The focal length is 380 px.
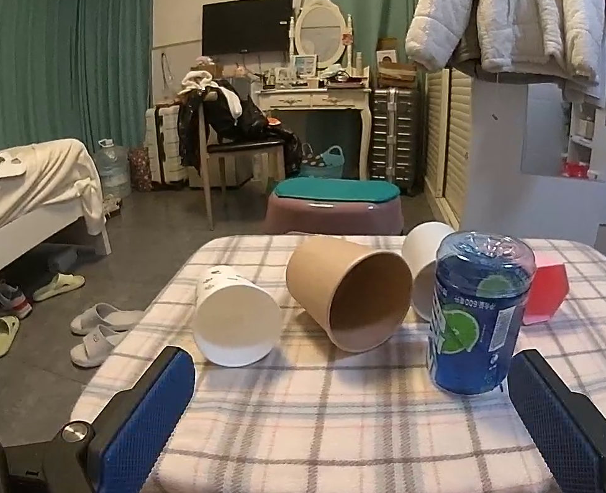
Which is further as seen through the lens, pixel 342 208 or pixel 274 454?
pixel 342 208

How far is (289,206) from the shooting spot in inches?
35.02

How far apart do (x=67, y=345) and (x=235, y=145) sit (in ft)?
4.068

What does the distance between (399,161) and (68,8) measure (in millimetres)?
3407

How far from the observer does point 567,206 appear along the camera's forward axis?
1199mm

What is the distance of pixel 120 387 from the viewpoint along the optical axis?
27.5 centimetres

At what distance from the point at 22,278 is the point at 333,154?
6.060 feet

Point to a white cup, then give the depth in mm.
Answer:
[238, 314], 296 mm

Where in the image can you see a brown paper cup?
(349, 293)

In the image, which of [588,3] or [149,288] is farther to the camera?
[149,288]

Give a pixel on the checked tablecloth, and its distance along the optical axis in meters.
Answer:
(340, 414), 0.250 meters

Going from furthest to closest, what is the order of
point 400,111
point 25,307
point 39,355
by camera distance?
point 400,111 > point 25,307 > point 39,355

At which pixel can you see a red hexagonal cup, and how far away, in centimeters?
(548, 293), 30.8 centimeters

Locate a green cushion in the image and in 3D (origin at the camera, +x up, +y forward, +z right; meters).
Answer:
(336, 189), at (0.141, 0.946, 0.082)

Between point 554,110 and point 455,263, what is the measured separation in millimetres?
1441

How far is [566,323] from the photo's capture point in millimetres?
310

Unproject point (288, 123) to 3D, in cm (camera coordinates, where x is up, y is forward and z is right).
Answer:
(85.9, 259.2, -11.5)

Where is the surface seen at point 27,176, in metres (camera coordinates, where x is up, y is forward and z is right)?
(0.266, 1.205, -1.104)

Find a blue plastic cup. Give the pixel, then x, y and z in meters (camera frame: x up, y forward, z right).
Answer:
(480, 314), at (-0.045, 0.225, 0.113)

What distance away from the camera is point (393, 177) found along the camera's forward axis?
2418 millimetres

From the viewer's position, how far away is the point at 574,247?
463 mm

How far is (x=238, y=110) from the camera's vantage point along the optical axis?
1853 millimetres

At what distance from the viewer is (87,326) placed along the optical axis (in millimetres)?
1162
